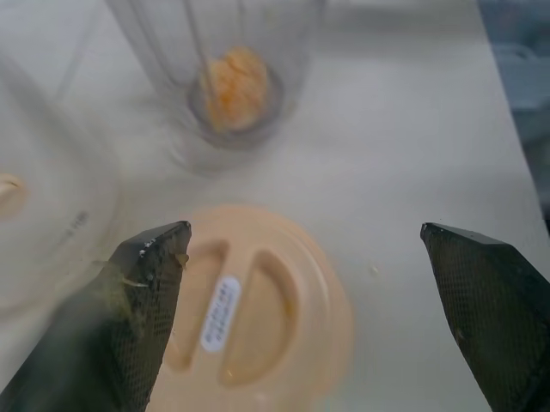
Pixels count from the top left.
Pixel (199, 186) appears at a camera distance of 247 mm.
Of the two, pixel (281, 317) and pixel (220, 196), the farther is pixel (220, 196).
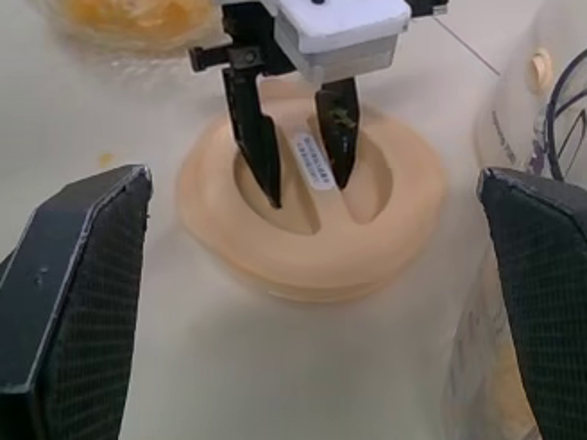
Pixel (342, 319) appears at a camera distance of 345 mm.
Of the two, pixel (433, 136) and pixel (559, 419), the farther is pixel (433, 136).
